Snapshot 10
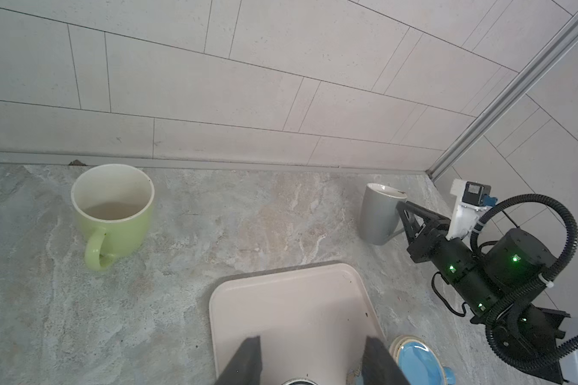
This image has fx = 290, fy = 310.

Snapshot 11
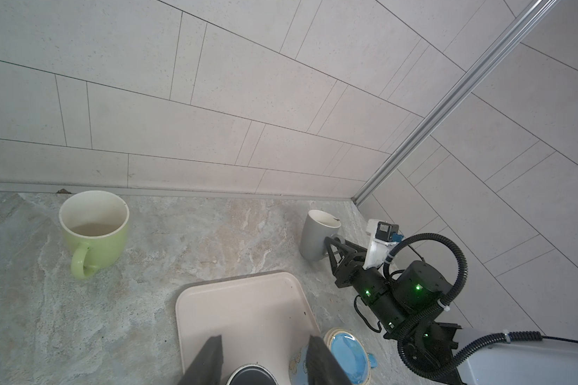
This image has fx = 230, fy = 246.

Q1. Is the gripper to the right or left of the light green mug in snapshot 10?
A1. right

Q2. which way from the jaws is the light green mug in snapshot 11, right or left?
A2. left

